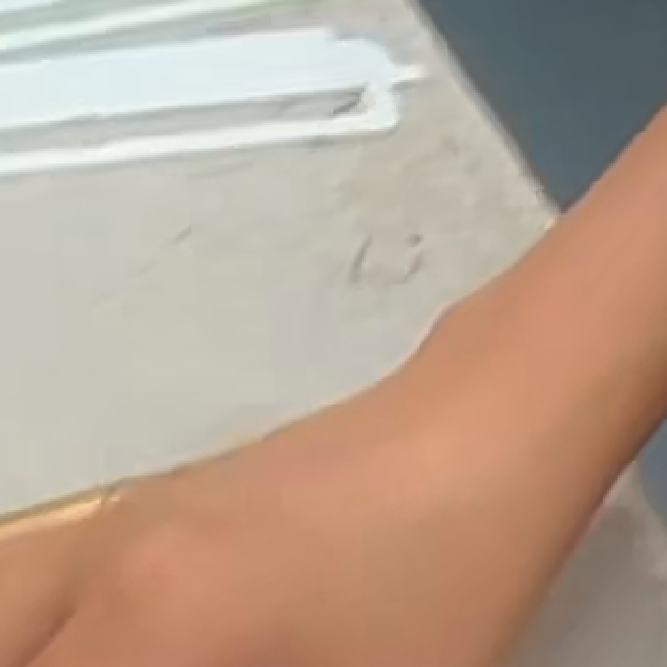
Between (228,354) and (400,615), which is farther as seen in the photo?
(228,354)

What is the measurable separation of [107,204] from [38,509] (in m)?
0.100

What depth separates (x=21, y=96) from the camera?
16.99 inches

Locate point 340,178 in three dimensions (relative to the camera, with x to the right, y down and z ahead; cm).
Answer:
(0.2, -4.4, 40.6)

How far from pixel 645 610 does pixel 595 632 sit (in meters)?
0.012

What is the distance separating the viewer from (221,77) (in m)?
0.434

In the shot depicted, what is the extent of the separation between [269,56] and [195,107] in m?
0.032

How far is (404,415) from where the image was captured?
279 millimetres

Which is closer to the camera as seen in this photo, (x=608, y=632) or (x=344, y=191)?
(x=608, y=632)

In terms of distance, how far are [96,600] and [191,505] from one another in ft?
0.079

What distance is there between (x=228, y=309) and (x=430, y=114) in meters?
0.092

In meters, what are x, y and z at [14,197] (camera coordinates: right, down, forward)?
(-0.091, -0.039, 0.402)

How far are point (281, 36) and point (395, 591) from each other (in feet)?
0.776

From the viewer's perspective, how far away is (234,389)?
14.25 inches

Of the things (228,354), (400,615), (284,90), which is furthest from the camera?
(284,90)

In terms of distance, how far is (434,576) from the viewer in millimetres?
257

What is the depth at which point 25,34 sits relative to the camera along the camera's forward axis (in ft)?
1.477

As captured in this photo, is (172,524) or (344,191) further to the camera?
(344,191)

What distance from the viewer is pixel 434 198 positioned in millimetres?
398

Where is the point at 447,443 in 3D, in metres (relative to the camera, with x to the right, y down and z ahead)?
(0.020, 0.020, 0.268)

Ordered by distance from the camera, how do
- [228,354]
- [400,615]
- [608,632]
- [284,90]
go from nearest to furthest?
[400,615], [608,632], [228,354], [284,90]

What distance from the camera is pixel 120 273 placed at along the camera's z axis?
385 mm

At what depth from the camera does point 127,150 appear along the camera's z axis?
1.358ft
